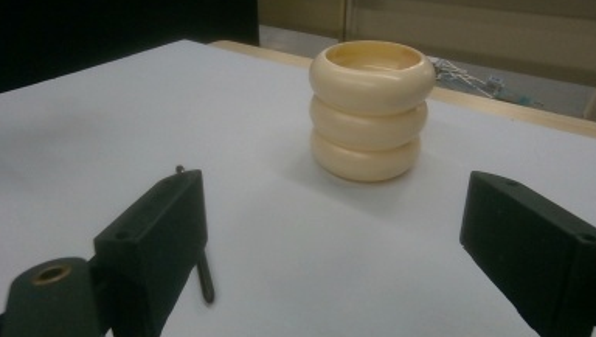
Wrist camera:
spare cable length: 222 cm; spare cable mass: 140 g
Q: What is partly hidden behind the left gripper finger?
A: It is a thin, dark, stick-like object.
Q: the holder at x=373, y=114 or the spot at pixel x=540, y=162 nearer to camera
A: the holder at x=373, y=114
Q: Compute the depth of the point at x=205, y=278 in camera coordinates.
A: 222 mm
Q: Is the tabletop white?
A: Yes, the tabletop is white.
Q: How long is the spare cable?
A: 222 cm
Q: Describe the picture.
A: A robot gripper's two dark fingers reach over a white table with a cream ringed container and a thin dark stick on it.
